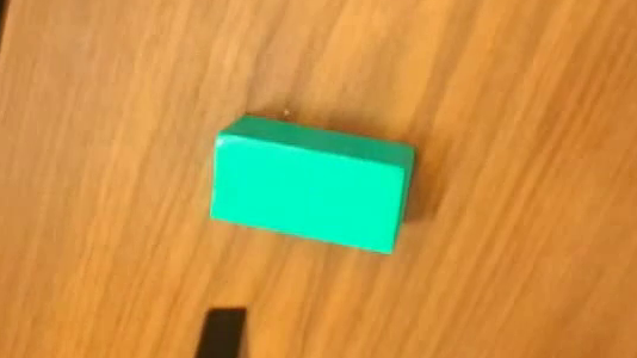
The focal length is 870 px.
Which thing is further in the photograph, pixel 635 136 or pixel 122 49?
pixel 122 49

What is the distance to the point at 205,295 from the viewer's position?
1.062 ft

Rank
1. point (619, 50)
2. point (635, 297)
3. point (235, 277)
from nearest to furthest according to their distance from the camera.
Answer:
1. point (619, 50)
2. point (635, 297)
3. point (235, 277)

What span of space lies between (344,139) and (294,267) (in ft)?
0.182

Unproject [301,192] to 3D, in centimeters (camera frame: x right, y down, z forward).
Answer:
(-0.5, 0.4, 27.2)

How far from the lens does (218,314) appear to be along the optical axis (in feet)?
0.480

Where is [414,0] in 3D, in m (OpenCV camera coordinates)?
(0.030, -0.055, 0.274)

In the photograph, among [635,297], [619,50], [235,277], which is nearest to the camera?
[619,50]

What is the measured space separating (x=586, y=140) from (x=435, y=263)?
65 mm

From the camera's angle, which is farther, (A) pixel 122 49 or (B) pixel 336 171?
(A) pixel 122 49

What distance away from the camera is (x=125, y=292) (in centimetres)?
33.1

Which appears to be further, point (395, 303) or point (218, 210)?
point (395, 303)

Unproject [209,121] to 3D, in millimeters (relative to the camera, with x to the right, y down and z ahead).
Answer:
(-37, -19, 302)

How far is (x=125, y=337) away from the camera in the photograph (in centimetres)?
33.7

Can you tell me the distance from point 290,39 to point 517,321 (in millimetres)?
124

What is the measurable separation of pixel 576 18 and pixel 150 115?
0.144 m

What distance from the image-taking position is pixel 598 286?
0.291 metres

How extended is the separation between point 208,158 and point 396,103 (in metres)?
0.069

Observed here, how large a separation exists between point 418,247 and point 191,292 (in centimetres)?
8.7

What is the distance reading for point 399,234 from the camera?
30.0 centimetres

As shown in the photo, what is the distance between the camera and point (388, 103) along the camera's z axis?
286 mm

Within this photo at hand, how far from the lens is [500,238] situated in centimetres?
29.3

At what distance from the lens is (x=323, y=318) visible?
316 mm
